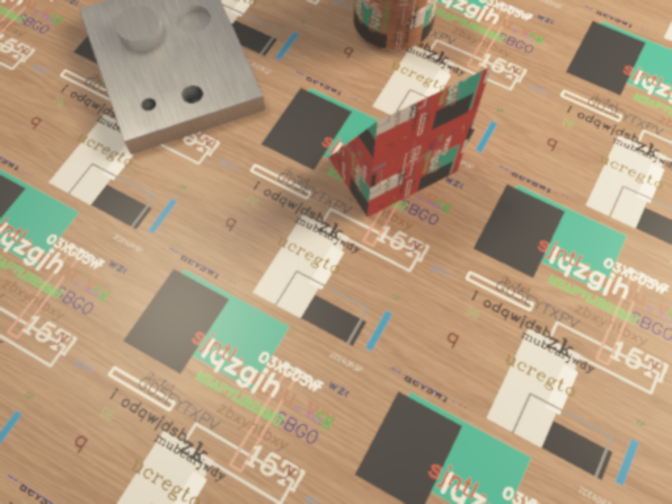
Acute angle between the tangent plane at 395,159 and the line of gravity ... 0 deg
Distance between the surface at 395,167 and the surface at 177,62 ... 22 centimetres
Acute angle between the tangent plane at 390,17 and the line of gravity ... 0 deg
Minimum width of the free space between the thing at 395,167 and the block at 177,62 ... 7 centimetres
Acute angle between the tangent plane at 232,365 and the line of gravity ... 90 deg
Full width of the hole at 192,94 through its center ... 2 centimetres
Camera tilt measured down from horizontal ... 66 deg
